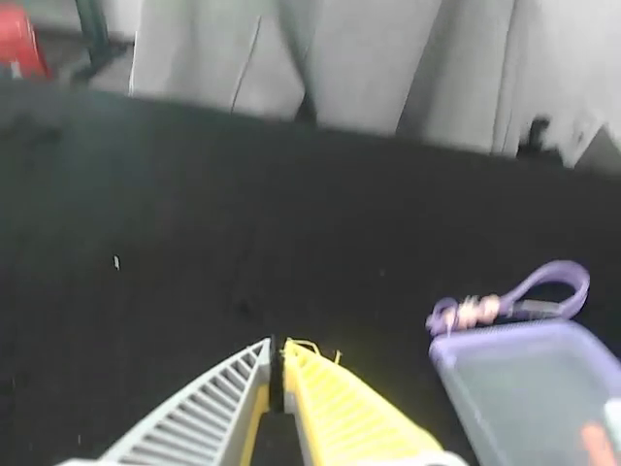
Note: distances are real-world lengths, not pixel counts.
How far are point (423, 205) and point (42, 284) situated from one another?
31.4cm

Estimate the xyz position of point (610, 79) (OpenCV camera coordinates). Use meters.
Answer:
(0.951, -0.458, 1.345)

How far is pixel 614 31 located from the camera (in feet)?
4.524

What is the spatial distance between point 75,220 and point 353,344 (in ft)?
0.775

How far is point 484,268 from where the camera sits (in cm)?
36.0

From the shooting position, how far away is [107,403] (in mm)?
260

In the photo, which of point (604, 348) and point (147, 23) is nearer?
point (604, 348)

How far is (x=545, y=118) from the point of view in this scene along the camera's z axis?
5.401ft

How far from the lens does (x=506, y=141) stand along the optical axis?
69.7 centimetres

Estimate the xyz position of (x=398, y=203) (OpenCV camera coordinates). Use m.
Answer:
(0.090, -0.024, 0.403)

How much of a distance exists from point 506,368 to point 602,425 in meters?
0.064

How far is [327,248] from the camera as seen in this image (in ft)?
1.176

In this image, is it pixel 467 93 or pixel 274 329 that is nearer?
pixel 274 329

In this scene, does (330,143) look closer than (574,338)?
No

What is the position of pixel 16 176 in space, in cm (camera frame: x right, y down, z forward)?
(-24.3, -4.5, 38.0)

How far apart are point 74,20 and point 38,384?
87.27 inches

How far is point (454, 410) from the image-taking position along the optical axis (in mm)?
277

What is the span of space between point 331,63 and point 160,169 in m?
0.326

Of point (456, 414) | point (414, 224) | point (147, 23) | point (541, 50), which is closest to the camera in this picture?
point (456, 414)

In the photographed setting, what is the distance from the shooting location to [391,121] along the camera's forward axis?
2.189ft

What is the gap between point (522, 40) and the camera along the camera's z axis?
0.625m

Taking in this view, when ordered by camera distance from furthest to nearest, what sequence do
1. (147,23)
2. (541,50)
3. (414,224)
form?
1. (541,50)
2. (147,23)
3. (414,224)

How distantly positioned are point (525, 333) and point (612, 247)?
0.151 metres
